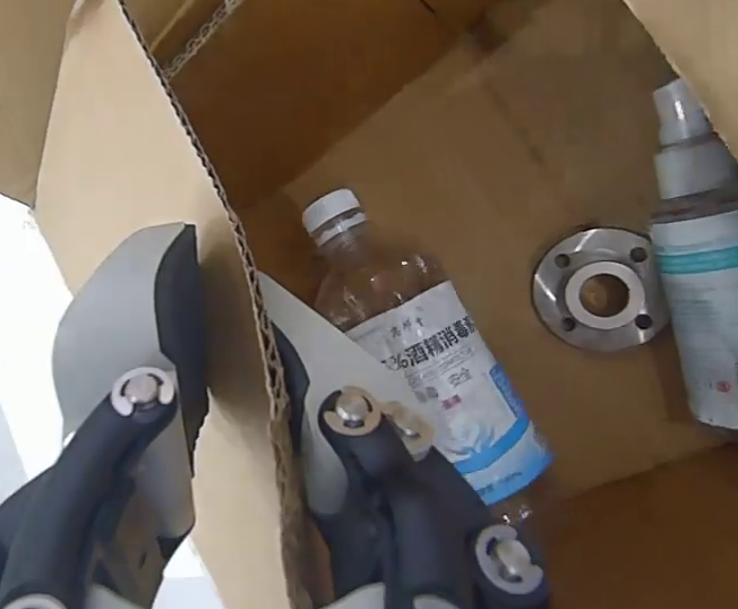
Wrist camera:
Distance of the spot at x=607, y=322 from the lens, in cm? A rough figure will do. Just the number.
24

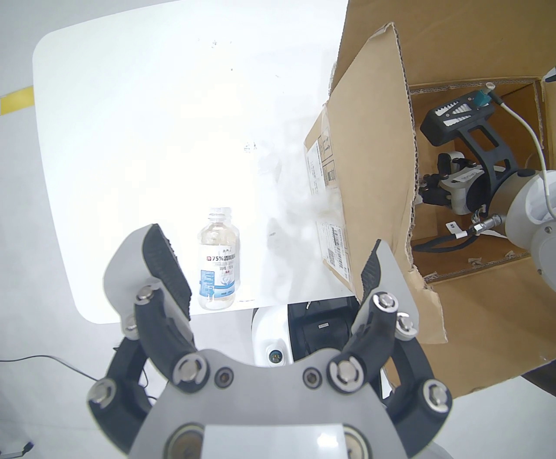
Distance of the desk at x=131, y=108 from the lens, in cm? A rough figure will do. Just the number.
37

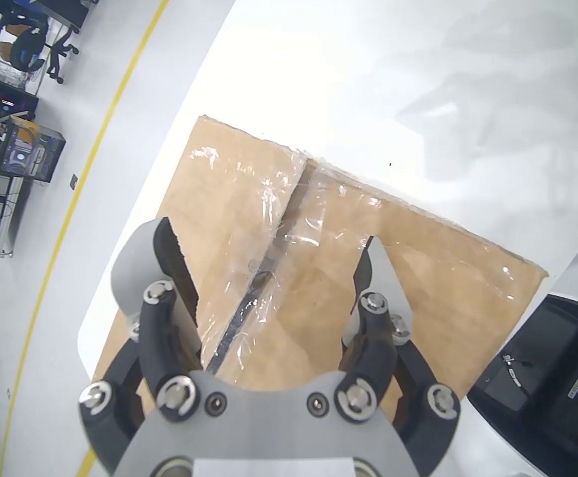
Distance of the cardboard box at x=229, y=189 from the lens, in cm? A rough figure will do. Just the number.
17

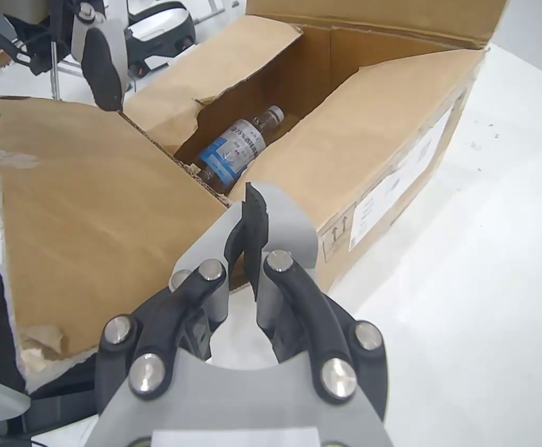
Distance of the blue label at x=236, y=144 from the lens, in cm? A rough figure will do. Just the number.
35

